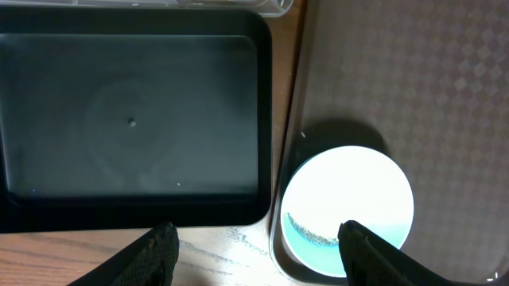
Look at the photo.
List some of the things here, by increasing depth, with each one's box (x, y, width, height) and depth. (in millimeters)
- black rectangular tray: [0, 7, 271, 225]; 253 mm
- white bowl: [281, 146, 133, 131]; 261 mm
- brown textured baking tray: [270, 0, 239, 284]; 268 mm

